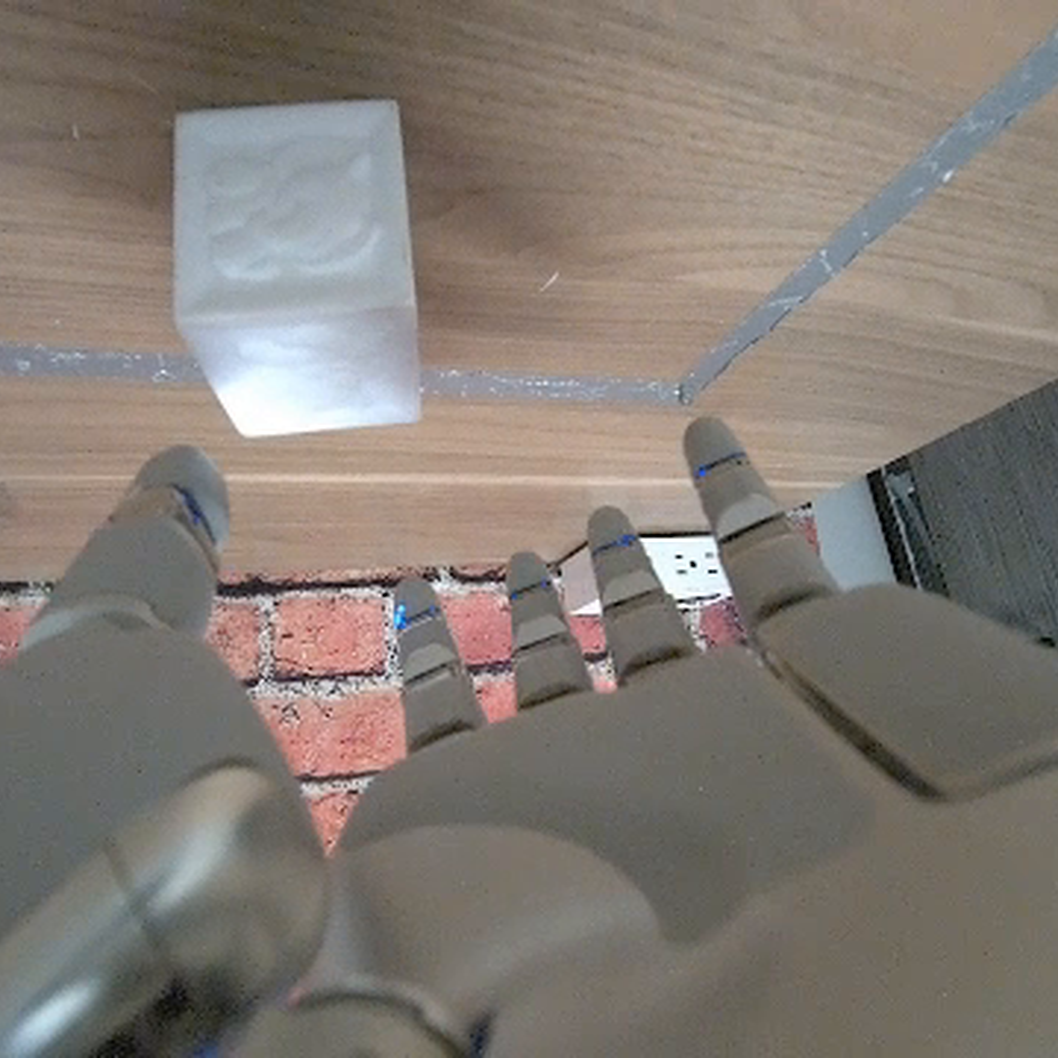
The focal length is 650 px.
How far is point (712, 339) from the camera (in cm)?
27.3
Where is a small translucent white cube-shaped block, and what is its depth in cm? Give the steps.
Location: (295, 280)
Opposite edges: (175, 277), (409, 260)
Apparent span = √((409 - 175)² + (277 - 260)²) = 235 px
Physical span ≈ 5.0 cm
Distance from the camera = focal length × physical span / apparent span = 650 × 5.0 / 235 = 13.8 cm
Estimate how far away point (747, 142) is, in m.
0.182
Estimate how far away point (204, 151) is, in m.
0.145
